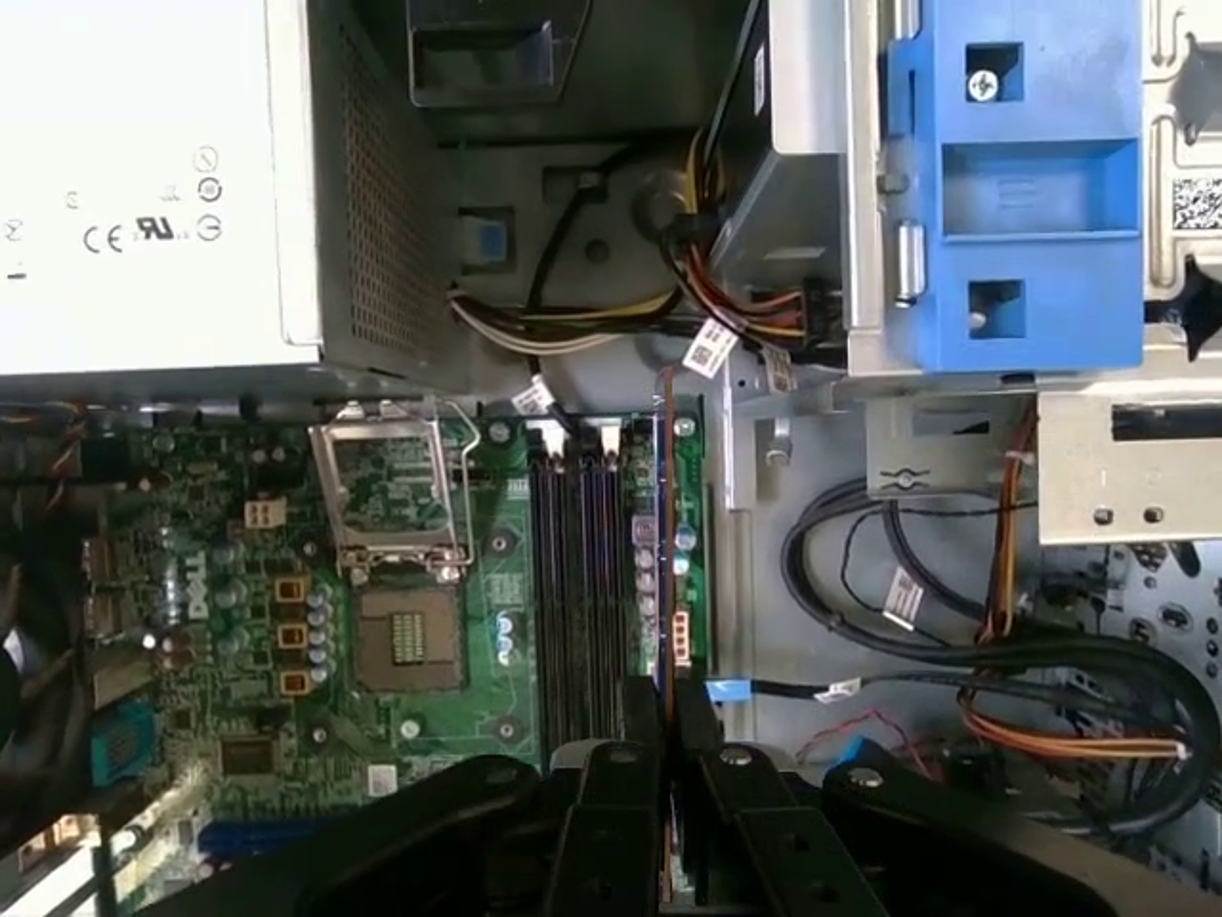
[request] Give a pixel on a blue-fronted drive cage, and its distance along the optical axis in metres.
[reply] <1012, 172>, 0.144 metres
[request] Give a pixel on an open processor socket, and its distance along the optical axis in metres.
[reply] <411, 640>, 0.299 metres
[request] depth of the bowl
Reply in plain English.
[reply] No bowl in view, so I can't say.
